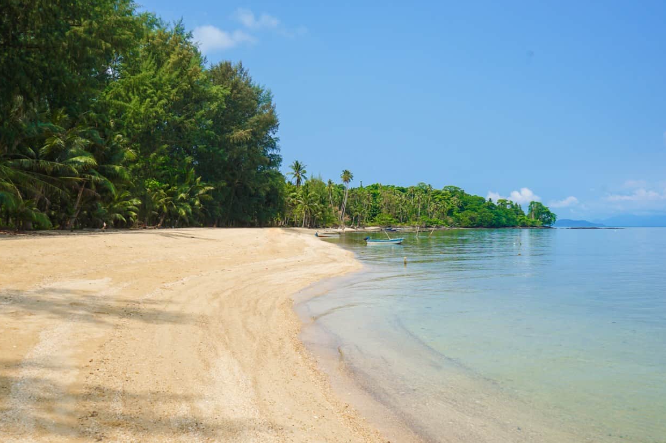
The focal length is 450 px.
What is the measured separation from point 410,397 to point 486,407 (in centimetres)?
112

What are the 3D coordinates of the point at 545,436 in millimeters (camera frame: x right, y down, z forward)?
(2767, 2811, 6000)

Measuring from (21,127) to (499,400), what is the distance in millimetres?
22349

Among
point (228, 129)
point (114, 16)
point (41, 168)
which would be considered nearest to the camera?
point (41, 168)

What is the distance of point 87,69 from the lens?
26.9 meters

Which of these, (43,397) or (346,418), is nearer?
(43,397)

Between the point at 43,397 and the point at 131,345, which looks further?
the point at 131,345

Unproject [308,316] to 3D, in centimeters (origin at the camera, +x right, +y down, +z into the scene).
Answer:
(-69, 268, 1280)

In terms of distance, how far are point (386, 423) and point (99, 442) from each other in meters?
3.49

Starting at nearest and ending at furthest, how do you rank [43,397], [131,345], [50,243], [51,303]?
[43,397] → [131,345] → [51,303] → [50,243]

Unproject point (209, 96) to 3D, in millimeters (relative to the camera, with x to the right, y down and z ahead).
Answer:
(-13493, -13654, 49071)

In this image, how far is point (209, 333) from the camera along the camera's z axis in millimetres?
8743

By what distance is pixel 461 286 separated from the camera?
20.9 m

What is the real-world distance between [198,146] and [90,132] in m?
21.5

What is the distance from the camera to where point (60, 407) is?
4565mm

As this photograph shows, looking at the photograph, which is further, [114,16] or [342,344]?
[114,16]

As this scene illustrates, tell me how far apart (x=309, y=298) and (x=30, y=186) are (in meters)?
15.8

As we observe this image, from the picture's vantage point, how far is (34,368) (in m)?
5.44

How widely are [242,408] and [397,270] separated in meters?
22.1

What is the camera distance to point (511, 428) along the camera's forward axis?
20.2ft

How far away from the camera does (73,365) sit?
578 cm

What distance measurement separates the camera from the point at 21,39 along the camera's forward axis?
18.6 meters

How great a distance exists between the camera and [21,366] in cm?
543
